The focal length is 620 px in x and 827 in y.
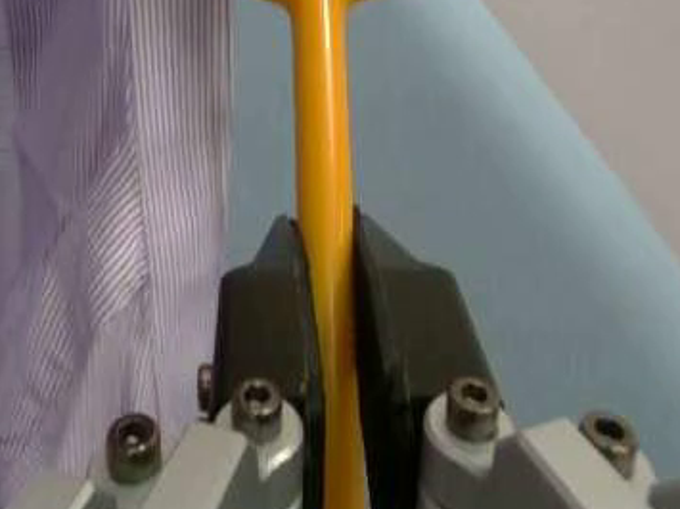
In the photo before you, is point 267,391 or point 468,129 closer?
point 267,391

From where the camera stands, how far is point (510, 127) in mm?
454

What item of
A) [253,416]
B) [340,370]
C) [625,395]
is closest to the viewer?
[253,416]

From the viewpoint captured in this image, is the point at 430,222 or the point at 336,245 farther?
the point at 430,222

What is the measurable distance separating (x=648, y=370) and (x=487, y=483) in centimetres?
41.7

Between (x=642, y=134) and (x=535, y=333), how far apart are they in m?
0.193

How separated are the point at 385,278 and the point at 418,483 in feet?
0.092

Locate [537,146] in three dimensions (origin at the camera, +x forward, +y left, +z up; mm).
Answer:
(457, -137, 57)

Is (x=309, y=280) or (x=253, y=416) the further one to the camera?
(x=309, y=280)

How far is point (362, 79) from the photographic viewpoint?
1.505 feet

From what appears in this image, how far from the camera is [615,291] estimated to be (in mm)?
452

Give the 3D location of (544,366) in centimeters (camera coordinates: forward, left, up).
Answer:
(45.8, -14.3, -6.0)

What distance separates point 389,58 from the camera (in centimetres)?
45.5

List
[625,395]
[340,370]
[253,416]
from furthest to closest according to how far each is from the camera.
[625,395] → [340,370] → [253,416]

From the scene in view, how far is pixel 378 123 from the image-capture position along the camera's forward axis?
46.0cm

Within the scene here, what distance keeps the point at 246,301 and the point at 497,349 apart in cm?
38.2

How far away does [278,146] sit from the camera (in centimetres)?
47.0

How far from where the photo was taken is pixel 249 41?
18.39 inches

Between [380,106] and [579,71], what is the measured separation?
0.204 m

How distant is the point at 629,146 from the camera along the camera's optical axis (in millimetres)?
559

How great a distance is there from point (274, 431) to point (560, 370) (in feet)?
1.344

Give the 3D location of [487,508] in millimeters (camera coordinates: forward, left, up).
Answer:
(83, -19, -25)

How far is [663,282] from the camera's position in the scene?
0.469m
